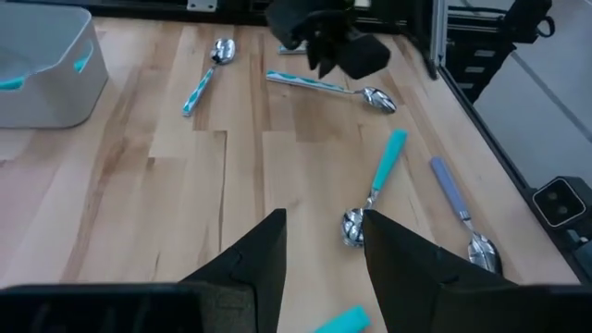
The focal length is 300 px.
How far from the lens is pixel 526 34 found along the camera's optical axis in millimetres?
643

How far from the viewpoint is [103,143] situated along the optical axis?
0.346 metres

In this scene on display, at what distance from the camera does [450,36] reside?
2.032 ft

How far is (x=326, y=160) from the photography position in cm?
37.1

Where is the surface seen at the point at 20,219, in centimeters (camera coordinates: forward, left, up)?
(27.9, 26.1, -4.7)

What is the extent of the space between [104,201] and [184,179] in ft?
0.259

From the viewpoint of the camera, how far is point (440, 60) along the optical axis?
54.9 cm

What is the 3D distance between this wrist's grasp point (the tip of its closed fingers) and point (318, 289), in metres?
0.186

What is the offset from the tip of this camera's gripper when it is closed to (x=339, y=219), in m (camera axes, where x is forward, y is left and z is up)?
(0.211, -0.033, -0.035)

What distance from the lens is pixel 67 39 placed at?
0.385 m

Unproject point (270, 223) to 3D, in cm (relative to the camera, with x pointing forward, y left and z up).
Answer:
(9.1, 0.8, -1.6)

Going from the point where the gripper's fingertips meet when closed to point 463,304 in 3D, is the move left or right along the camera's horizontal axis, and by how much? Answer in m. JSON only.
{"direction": "right", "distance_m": 0.019}

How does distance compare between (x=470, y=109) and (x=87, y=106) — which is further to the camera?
(x=470, y=109)

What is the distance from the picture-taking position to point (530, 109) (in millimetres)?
1735

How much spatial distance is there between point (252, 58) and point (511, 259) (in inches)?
17.59

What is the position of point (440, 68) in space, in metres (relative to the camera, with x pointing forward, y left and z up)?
(0.544, -0.260, 0.183)

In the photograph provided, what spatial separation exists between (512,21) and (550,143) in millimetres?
1272

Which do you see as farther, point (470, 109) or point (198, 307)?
point (470, 109)

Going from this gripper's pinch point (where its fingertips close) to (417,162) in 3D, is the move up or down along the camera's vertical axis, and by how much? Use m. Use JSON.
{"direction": "up", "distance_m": 0.028}

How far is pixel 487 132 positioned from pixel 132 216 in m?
0.476

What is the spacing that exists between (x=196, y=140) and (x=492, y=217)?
14.29 inches

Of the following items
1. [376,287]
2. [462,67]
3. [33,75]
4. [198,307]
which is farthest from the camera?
[462,67]

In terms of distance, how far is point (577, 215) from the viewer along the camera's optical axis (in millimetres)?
309

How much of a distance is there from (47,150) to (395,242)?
399 millimetres

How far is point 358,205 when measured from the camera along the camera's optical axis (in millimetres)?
335

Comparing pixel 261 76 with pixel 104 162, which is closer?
pixel 104 162

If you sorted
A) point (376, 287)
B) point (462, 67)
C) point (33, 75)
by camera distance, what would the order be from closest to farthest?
point (376, 287), point (33, 75), point (462, 67)
